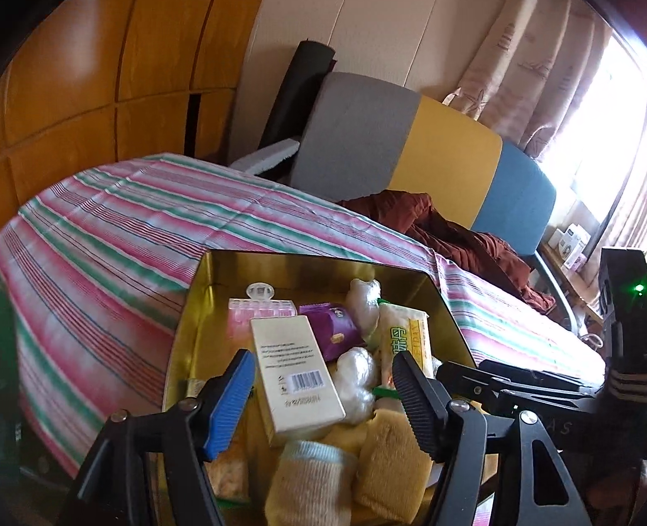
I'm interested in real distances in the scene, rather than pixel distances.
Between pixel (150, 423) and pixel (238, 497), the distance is 12.1 centimetres.
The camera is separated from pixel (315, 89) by 91.1 centimetres.
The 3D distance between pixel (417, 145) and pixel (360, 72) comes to 48.3 centimetres.
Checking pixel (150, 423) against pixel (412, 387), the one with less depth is pixel (150, 423).
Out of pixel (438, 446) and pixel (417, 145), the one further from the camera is pixel (417, 145).
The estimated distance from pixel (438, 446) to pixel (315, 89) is 117.3 centimetres.
